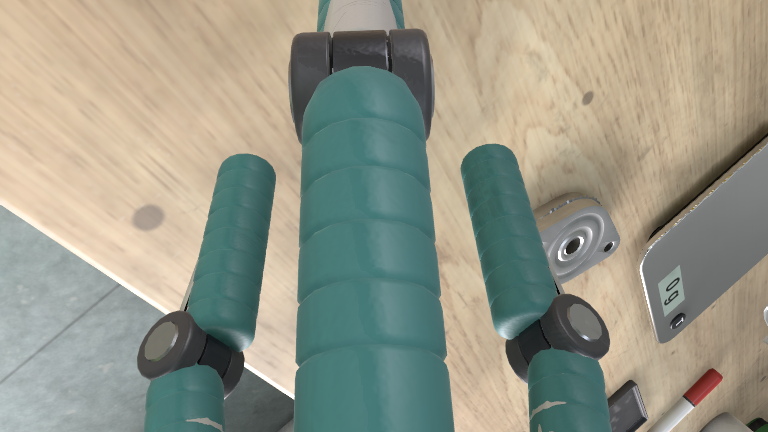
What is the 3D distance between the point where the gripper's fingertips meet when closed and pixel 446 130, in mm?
187

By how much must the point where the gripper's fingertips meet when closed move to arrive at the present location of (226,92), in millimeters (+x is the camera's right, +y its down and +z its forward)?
(-59, -33, 111)

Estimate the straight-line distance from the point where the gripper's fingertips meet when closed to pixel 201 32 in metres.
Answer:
0.125

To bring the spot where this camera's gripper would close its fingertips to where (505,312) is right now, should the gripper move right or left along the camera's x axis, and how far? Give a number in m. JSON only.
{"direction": "right", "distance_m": 0.027}

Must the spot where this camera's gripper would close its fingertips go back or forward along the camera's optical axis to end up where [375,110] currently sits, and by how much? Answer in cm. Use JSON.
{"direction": "back", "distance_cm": 6.9}

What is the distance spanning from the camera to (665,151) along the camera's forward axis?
1.409 feet

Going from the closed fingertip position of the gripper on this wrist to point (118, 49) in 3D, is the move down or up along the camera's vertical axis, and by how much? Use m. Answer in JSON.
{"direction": "up", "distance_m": 0.042}

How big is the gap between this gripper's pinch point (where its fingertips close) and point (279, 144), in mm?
143

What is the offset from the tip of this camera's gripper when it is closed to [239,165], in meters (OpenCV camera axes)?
(-0.030, 0.004, 0.011)

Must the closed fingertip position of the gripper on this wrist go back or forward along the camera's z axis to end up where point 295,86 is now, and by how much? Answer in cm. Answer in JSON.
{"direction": "back", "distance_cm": 6.4}

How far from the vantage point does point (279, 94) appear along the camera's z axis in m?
0.255

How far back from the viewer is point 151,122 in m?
0.234

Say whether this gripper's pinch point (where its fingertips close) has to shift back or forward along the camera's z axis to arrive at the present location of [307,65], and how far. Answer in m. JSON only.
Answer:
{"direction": "back", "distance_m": 0.064}

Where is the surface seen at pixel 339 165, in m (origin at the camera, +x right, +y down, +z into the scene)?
(-0.004, -0.005, 0.060)

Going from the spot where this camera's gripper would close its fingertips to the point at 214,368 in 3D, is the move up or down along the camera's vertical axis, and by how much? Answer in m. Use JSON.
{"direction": "down", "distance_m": 0.045}

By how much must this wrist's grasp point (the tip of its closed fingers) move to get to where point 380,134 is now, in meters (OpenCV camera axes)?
(0.003, 0.008, -0.071)

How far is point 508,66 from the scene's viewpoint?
31.2 cm

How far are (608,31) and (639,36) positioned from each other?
28 mm

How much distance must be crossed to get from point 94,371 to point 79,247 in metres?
1.328

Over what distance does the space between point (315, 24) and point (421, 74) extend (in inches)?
7.53
